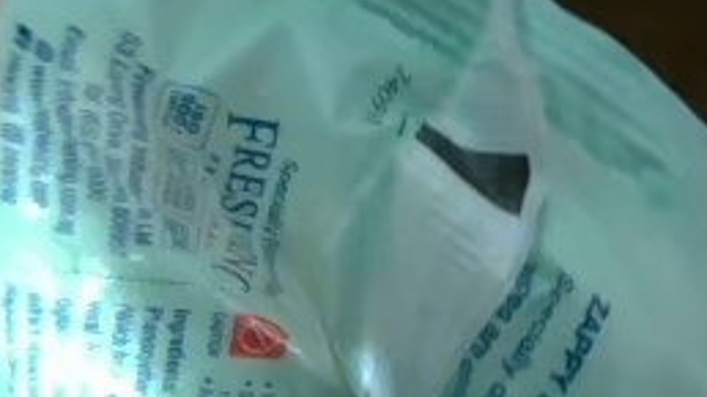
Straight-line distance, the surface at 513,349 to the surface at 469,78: 2.5 cm.
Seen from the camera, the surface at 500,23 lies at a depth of 8.0 cm.
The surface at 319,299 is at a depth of 8.6 cm.
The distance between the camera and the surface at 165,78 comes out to 8.4 cm.
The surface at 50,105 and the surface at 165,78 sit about 1.1 cm from each other.
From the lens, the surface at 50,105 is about 8.7 cm away.
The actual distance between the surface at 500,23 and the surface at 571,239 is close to 2.1 cm.
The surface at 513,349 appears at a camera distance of 8.0 cm.
